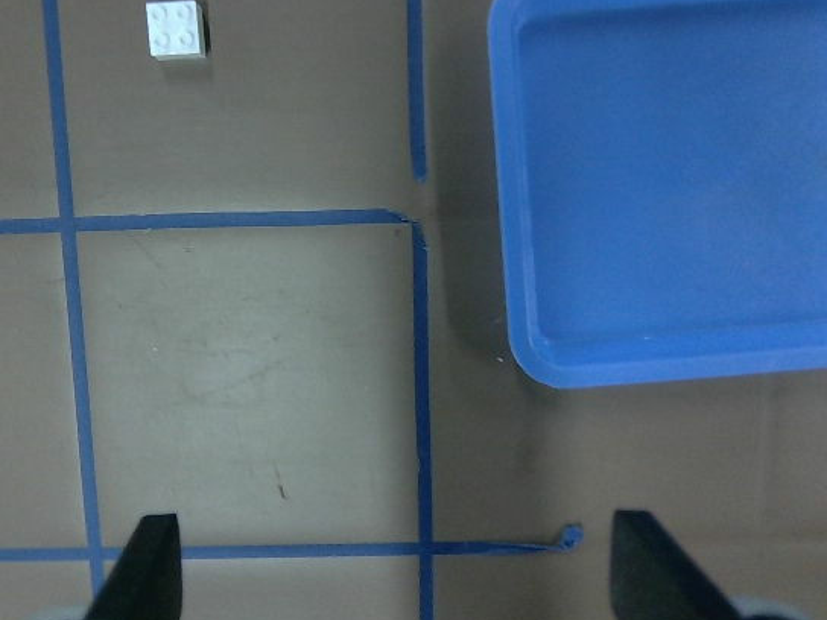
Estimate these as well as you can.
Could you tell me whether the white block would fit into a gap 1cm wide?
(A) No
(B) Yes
(A) No
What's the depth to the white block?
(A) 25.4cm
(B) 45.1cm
(B) 45.1cm
